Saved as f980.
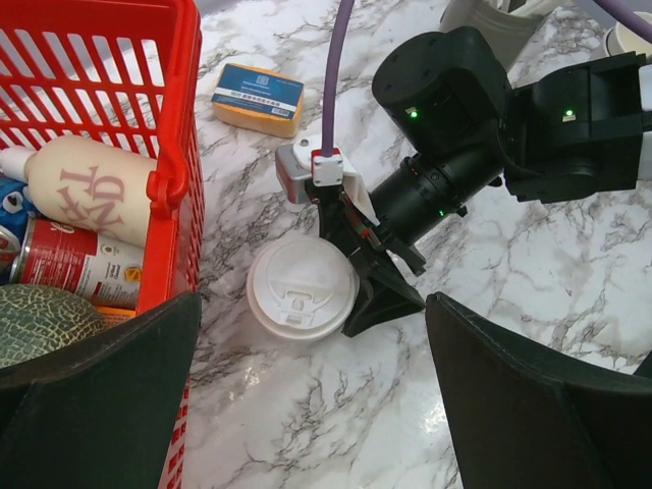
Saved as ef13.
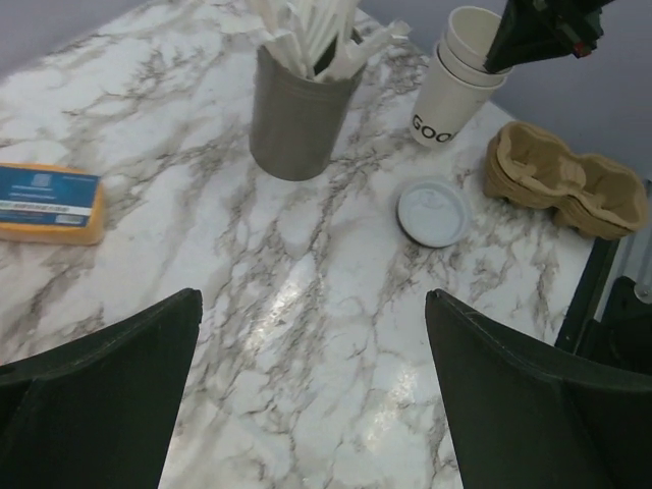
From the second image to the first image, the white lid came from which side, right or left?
Right.
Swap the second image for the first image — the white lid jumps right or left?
Left.
